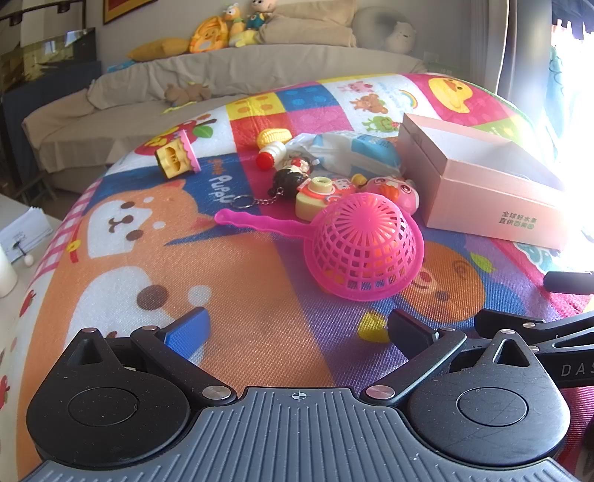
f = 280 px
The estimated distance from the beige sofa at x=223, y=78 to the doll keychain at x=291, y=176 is 52.5in.
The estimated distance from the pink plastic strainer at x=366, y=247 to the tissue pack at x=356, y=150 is 6.5in.
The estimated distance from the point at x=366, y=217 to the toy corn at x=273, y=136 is 9.5in.
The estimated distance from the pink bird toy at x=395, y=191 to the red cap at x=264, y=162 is 6.3in.
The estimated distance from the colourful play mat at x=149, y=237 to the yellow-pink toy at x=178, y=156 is 4.6in.
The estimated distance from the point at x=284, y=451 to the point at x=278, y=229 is 7.2in.
